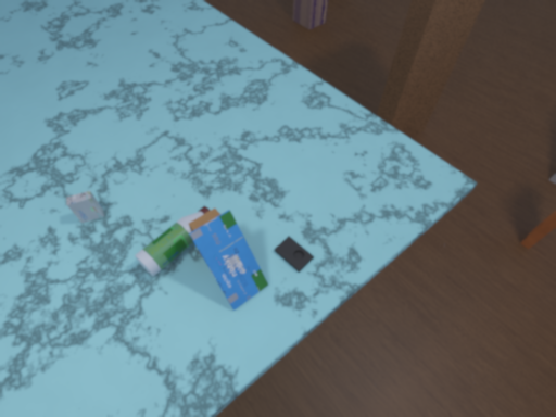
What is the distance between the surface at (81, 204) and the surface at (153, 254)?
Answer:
7.0 in.
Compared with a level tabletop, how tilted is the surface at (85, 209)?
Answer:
90 deg.
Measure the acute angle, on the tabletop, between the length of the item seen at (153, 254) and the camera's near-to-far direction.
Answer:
40 deg.
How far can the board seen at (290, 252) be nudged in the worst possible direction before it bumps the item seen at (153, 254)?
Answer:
5.0 in.
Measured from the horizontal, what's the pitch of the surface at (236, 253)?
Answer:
50 deg.
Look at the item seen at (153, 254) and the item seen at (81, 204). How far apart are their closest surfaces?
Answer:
5.4 in.
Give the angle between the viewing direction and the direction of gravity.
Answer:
36 deg.
